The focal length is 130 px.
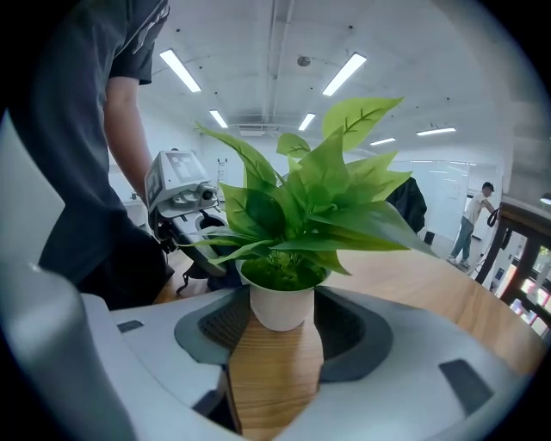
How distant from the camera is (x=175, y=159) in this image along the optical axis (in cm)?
14.5

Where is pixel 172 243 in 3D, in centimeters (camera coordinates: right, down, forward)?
(-17.6, 3.4, 17.9)

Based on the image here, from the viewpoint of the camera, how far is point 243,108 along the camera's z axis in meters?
3.20

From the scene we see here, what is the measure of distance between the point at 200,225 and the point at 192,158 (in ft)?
0.38

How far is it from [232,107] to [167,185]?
4782 mm

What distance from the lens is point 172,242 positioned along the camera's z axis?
17.8cm

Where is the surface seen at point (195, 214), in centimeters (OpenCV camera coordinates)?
(-12.1, -1.2, 17.0)

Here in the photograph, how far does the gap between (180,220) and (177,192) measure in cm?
3.9

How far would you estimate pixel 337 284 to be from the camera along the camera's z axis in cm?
23.5

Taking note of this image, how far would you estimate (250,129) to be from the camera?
13.430 feet

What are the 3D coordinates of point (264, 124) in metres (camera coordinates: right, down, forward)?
(-0.482, -3.470, 3.902)

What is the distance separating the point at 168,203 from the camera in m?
0.14

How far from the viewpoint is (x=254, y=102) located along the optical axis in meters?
2.98

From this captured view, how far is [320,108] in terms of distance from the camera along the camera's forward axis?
321.8cm

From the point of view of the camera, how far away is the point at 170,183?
0.423 feet
